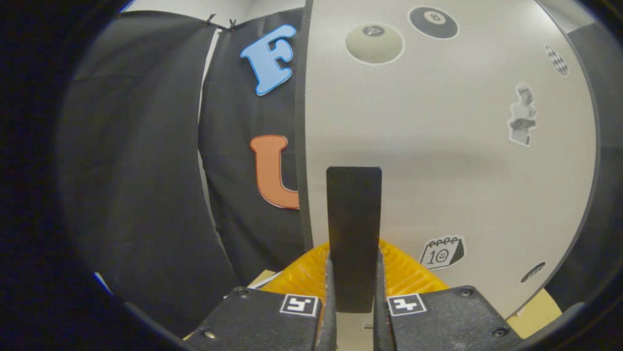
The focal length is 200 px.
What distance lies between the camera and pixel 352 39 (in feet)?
0.464

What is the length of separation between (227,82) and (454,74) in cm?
91.5

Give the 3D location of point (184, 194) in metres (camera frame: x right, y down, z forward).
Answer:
(-0.527, 0.097, 0.698)

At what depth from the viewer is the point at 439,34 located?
113mm

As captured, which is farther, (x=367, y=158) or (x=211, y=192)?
(x=211, y=192)

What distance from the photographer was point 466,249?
149mm

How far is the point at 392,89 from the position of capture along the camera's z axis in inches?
5.61

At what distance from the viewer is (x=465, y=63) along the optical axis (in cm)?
11.3

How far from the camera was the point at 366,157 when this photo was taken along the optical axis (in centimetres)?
15.8

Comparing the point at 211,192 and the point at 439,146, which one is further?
the point at 211,192

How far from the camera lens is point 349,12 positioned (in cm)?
13.5

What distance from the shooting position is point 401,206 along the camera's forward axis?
16.1cm

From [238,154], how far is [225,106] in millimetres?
253

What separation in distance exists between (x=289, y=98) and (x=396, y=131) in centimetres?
69.2

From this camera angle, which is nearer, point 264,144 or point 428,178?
point 428,178

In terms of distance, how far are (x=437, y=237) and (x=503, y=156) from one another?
110 mm

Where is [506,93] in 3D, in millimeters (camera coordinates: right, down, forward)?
(177, -86, 103)

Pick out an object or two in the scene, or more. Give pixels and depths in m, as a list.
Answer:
- shoe cabinet door [458, 140]: 0.133 m
- small calendar sticker [442, 252]: 0.158 m
- pale ball sticker [374, 42]: 0.136 m
- black billiard-ball sticker [433, 22]: 0.110 m
